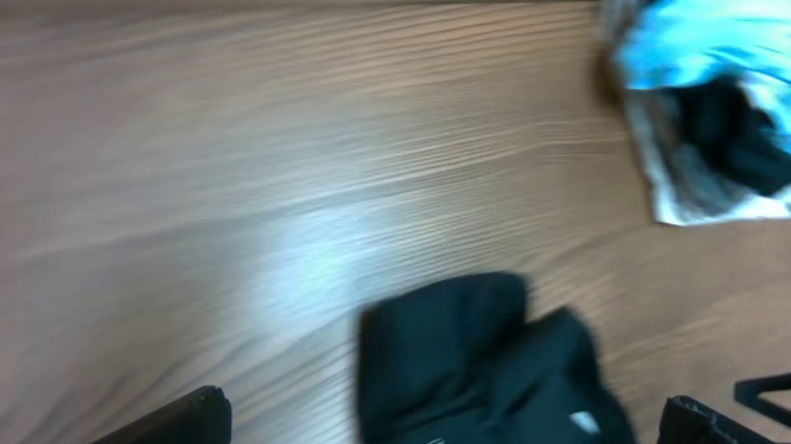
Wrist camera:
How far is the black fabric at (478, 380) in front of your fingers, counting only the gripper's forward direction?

7.7in

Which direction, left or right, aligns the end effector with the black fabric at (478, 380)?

right

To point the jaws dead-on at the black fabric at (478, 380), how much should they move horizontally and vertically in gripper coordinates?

right by 0.9in / down by 6.6in

